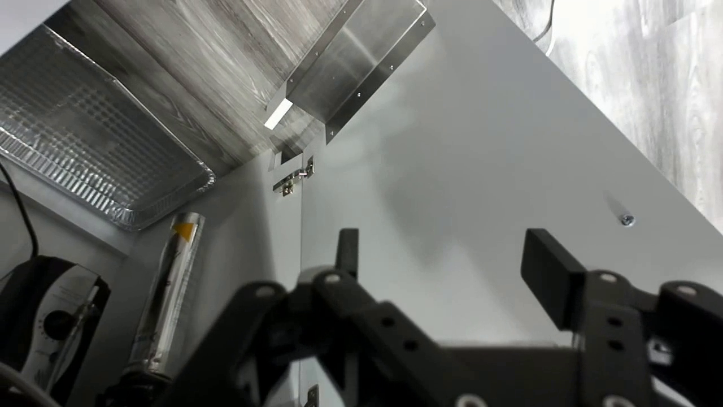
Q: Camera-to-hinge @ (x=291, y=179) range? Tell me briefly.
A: The camera is 81.6 centimetres from the hinge @ (x=291, y=179).
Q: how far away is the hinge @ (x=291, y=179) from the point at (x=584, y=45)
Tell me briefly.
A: Estimated: 71.1 centimetres.
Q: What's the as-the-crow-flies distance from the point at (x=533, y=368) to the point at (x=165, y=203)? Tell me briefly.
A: It's about 111.1 centimetres.
